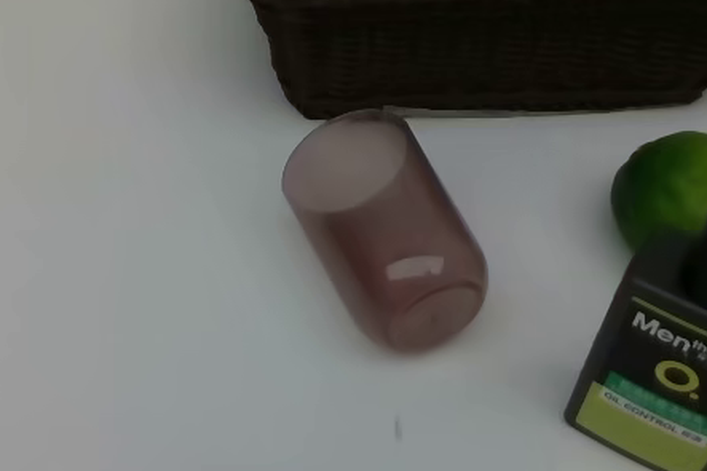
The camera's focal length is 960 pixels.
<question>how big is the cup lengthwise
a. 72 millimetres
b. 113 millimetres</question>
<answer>b</answer>
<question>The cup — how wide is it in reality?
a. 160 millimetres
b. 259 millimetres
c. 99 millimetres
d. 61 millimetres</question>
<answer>d</answer>
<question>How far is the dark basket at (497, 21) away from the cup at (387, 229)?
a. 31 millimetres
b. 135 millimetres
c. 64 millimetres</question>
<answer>b</answer>
